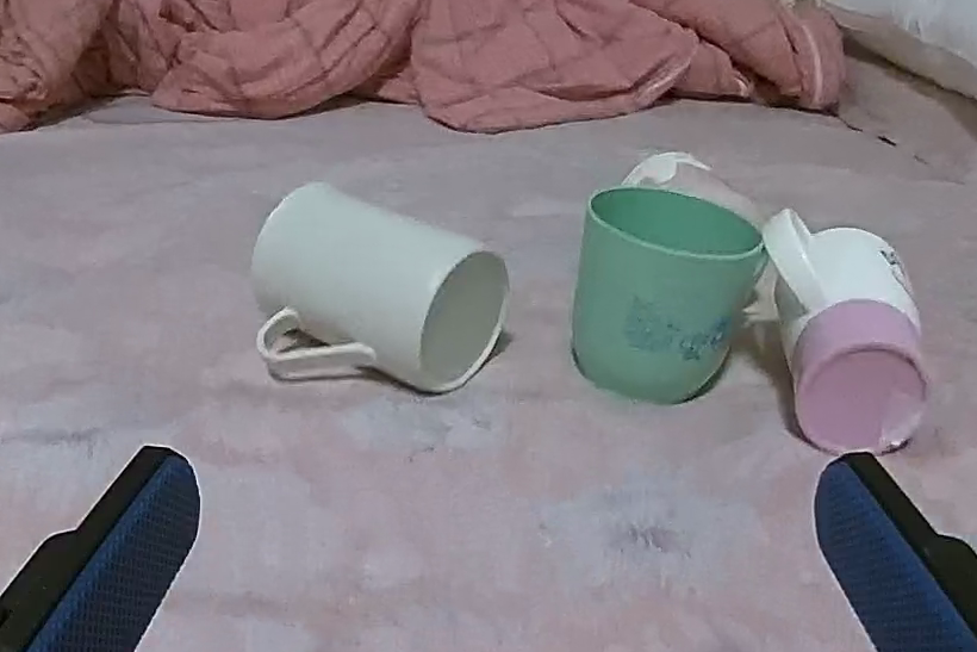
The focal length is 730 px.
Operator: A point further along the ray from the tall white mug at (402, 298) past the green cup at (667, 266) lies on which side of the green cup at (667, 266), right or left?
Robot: right
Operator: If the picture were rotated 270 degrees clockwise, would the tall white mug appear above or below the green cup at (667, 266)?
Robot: below
